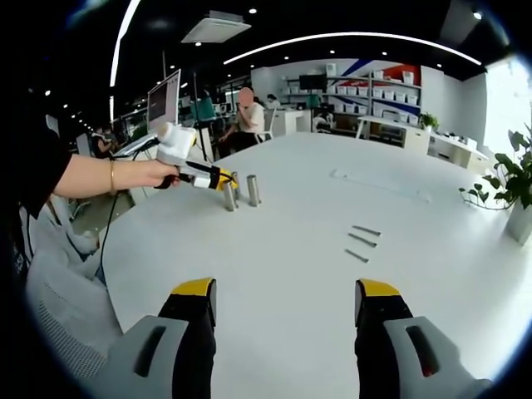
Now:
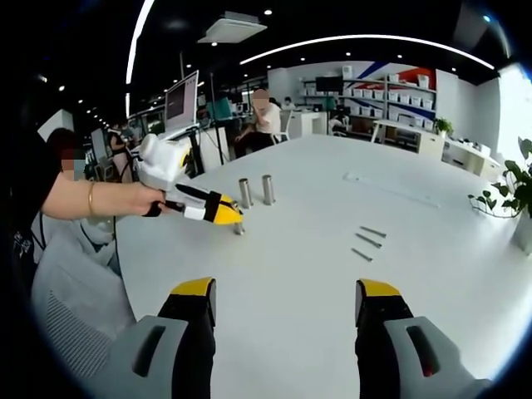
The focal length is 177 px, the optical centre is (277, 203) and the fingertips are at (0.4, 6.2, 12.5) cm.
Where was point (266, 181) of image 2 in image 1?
[251, 181]
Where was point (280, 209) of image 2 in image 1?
[268, 209]
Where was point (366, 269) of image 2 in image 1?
[362, 269]
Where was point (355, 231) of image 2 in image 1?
[348, 231]
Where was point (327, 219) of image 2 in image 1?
[318, 219]
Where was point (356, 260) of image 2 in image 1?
[351, 261]
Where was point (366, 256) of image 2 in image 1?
[362, 257]
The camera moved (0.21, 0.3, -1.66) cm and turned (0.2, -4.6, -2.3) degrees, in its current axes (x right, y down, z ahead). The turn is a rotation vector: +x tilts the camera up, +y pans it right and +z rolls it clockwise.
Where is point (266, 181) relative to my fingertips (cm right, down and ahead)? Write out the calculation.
Match in image 1: (251, 181)
Lens distortion: small
Corrected for the turn = (251, 181) rotated by (-0.2, 4.6, 2.3) degrees = (266, 181)
Shift in x = 266 − 266 = 0 px, too small to triangulate
Estimated depth ≈ 36.3 cm
Right of the camera = (x − centre x) × depth / focal length = (266 − 277) × 36.3 / 177 = -2.3 cm
Down from the camera = (y − centre y) × depth / focal length = (181 − 203) × 36.3 / 177 = -4.5 cm
From the fingertips = (right, down, depth) − fingertips = (-2.3, -4.5, 36.3) − (0.4, 6.2, 12.5) = (-2.7, -10.7, 23.8) cm
If I closed now, would that point be between the fingertips? no
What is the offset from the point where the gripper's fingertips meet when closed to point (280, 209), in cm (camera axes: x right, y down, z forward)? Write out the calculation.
Match in image 1: (268, 209)
Lens distortion: small
Corrected for the turn = (268, 209) rotated by (-0.2, 4.6, 2.3) degrees = (282, 210)
Shift in x = 282 − 280 = 2 px, too small to triangulate
Estimated depth ≈ 36.9 cm
Right of the camera ≈ 0.7 cm
Down from the camera ≈ 1.4 cm
From the fingertips = (right, down, depth) − fingertips = (0.7, 1.4, 36.9) − (0.4, 6.2, 12.5) = (0.3, -4.8, 24.4) cm
If I closed now, would that point be between the fingertips? no
